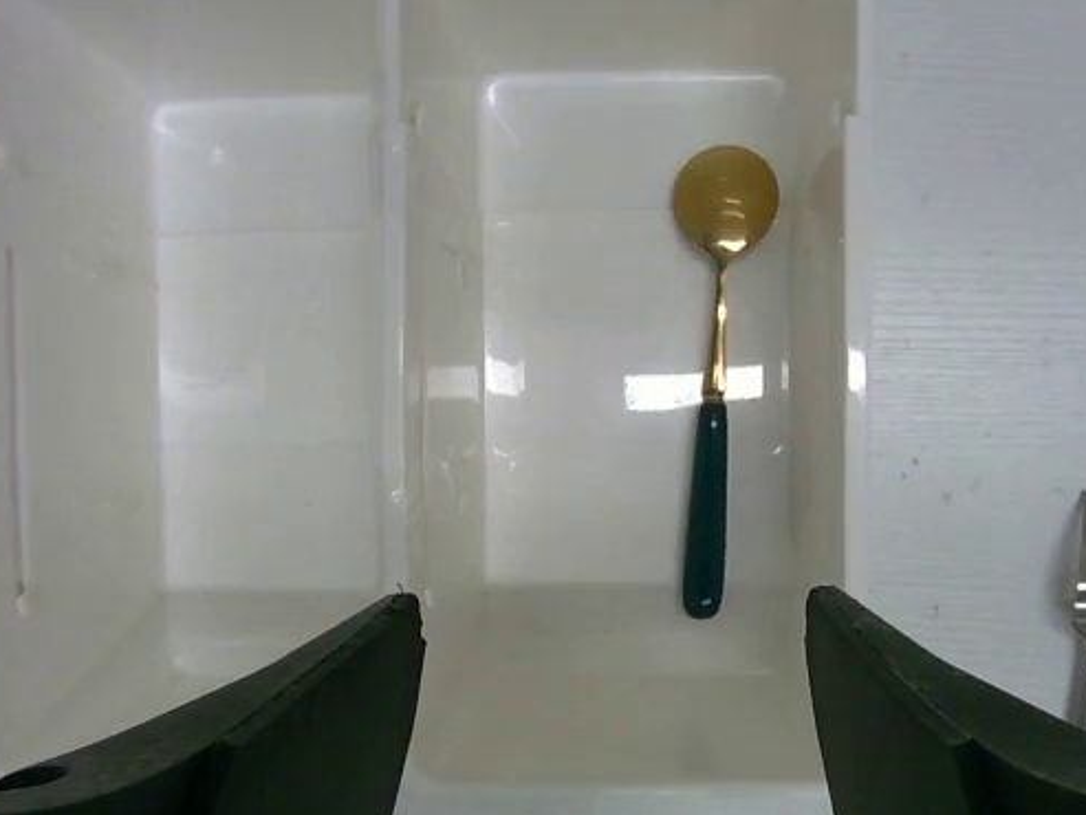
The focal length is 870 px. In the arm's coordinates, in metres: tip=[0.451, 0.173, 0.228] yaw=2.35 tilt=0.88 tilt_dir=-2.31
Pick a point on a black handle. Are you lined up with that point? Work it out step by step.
Black handle: at (706, 564)
Spot straight below the gripper: (662, 547)
Offset right in the picture ≈ 0.018 m
Offset up in the picture ≈ -0.006 m
Picture right, in the arm's axes = (cos(yaw), sin(yaw)) = (cos(2.35), sin(2.35)) = (-0.703, 0.711)
Picture up, in the arm's axes = (-sin(yaw), cos(yaw)) = (-0.711, -0.703)
Move = offset right · picture right + offset up · picture up = 0.018 · (-0.703, 0.711) + (-0.006) · (-0.711, -0.703) = (-0.008, 0.017) m
New position = tip + move = (0.451, 0.173) + (-0.008, 0.017) = (0.443, 0.190) m
Length of the move = √((-0.008)² + 0.017²) = 0.019 m
Lined up (within 0.02 m)? 0.019 < 0.02, so yes
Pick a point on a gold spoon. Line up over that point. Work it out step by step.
Gold spoon: at (730, 190)
Spot straight below the gripper: (662, 547)
Offset right in the picture ≈ 0.028 m
Offset up in the picture ≈ 0.137 m
Picture right, in the arm's axes = (cos(yaw), sin(yaw)) = (cos(2.35), sin(2.35)) = (-0.703, 0.711)
Picture up, in the arm's axes = (-sin(yaw), cos(yaw)) = (-0.711, -0.703)
Move = offset right · picture right + offset up · picture up = 0.028 · (-0.703, 0.711) + 0.137 · (-0.711, -0.703) = (-0.117, -0.076) m
New position = tip + move = (0.451, 0.173) + (-0.117, -0.076) = (0.334, 0.097) m
Length of the move = √((-0.117)² + (-0.076)²) = 0.140 m
Lined up before the move (within 0.02 m)? 0.140 ≥ 0.02, so no
